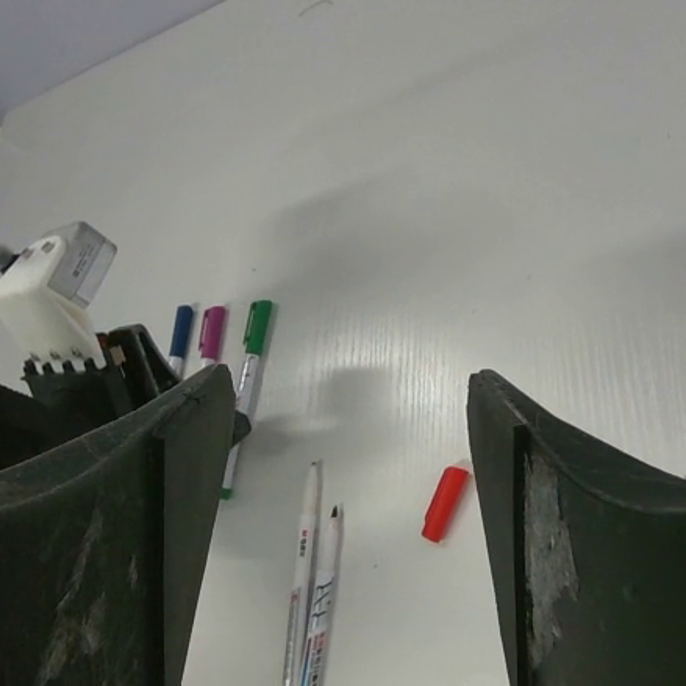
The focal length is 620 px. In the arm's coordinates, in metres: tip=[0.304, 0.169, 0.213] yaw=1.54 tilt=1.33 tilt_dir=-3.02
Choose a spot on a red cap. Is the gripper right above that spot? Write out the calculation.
Red cap: pixel (453, 478)
Going straight down, the gripper lands at: (574, 477)
Error right in the picture: about -0.062 m
Error up in the picture: about 0.002 m
Picture right, in the arm's axes = (cos(yaw), sin(yaw)) = (cos(1.54), sin(1.54)) = (0.031, 1.000)
Picture up, in the arm's axes = (-sin(yaw), cos(yaw)) = (-1.000, 0.031)
Move = error right * picture right + error up * picture up = -0.062 * (0.031, 1.000) + 0.002 * (-1.000, 0.031) = (-0.004, -0.062) m
Goal = tip + move = (0.304, 0.169) + (-0.004, -0.062) = (0.300, 0.107) m
Length of the move = sqrt((-0.004)^2 + (-0.062)^2) = 0.062 m
Lined up (within 0.02 m)? 0.062 >= 0.02, so no
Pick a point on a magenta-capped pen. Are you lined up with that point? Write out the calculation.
Magenta-capped pen: pixel (211, 333)
Going straight down, the gripper lands at: (574, 477)
Error right in the picture: about -0.250 m
Error up in the picture: about 0.119 m
Picture right, in the arm's axes = (cos(yaw), sin(yaw)) = (cos(1.54), sin(1.54)) = (0.031, 1.000)
Picture up, in the arm's axes = (-sin(yaw), cos(yaw)) = (-1.000, 0.031)
Move = error right * picture right + error up * picture up = -0.250 * (0.031, 1.000) + 0.119 * (-1.000, 0.031) = (-0.127, -0.246) m
Goal = tip + move = (0.304, 0.169) + (-0.127, -0.246) = (0.177, -0.077) m
Length of the move = sqrt((-0.127)^2 + (-0.246)^2) = 0.277 m
Lined up (within 0.02 m)? 0.277 >= 0.02, so no
